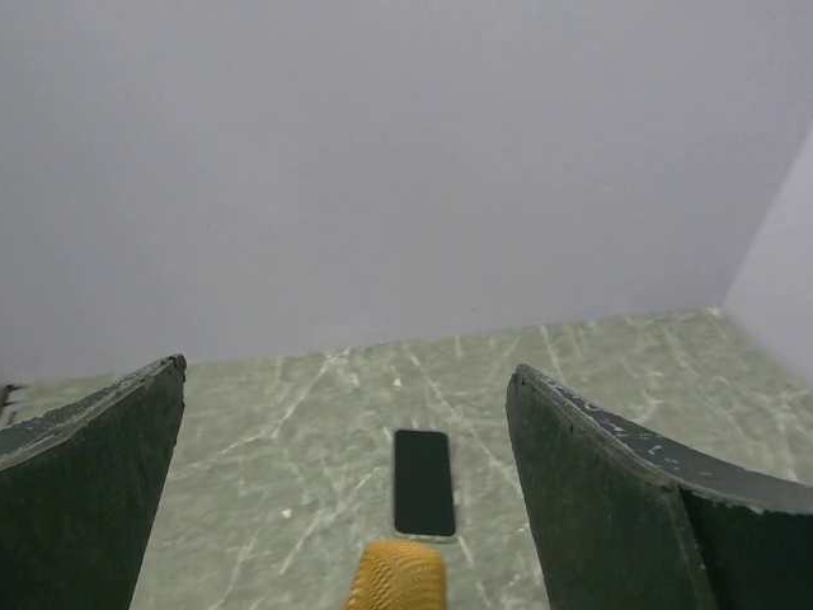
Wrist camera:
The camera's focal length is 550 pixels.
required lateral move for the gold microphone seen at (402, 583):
right
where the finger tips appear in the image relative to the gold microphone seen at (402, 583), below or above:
above
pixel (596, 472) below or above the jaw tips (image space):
below
